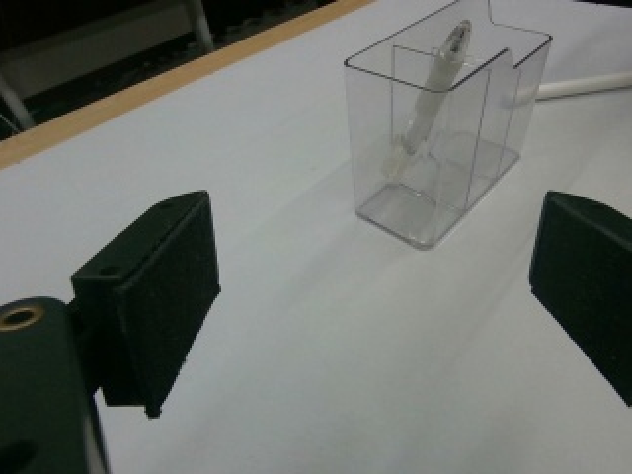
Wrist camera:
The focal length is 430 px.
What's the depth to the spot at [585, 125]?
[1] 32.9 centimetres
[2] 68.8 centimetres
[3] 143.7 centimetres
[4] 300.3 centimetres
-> [1]
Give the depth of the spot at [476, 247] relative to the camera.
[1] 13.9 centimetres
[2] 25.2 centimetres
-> [2]
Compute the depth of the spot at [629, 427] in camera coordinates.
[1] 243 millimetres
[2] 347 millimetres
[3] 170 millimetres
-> [3]
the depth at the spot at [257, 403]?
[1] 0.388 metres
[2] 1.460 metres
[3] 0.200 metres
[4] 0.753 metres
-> [3]
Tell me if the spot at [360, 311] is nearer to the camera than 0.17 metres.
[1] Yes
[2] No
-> [2]
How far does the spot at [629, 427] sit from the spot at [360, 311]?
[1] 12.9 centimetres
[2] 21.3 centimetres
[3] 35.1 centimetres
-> [1]
